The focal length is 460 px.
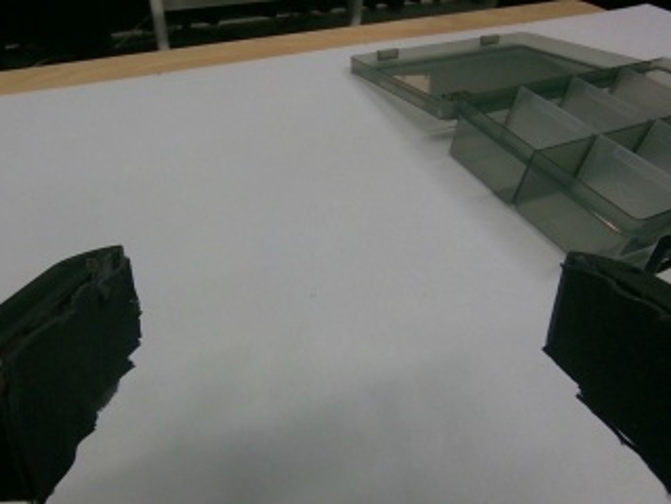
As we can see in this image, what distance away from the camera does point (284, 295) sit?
222 millimetres

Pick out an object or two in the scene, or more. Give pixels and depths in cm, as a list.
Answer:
- box [607,158]: 27.1 cm

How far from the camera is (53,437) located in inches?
2.44

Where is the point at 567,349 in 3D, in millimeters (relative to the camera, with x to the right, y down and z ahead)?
(45, 19, 93)

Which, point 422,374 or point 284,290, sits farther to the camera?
point 284,290

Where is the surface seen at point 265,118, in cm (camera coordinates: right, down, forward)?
(-5.3, -9.9, 33.5)

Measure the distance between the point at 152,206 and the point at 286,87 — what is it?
6.75 inches

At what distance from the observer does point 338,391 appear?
0.623 feet

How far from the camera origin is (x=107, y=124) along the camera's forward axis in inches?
12.40

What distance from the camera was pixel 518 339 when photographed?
0.217 meters

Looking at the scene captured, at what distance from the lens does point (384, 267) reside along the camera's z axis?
0.241m

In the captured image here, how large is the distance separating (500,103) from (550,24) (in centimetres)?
29.0

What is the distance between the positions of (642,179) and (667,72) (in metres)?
0.164

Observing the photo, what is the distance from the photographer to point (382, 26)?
21.30 inches

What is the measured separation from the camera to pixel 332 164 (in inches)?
11.85

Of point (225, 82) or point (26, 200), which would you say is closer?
point (26, 200)

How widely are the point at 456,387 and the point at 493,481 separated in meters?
0.038

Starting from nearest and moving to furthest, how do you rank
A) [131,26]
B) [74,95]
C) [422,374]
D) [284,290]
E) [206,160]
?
[422,374], [284,290], [206,160], [74,95], [131,26]
